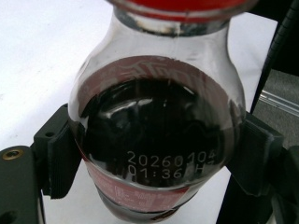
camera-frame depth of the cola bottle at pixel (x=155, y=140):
6.5 cm.
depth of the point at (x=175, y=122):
6.5 cm.
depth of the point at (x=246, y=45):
34.2 cm.
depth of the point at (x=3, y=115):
22.6 cm.
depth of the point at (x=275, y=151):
7.7 cm.
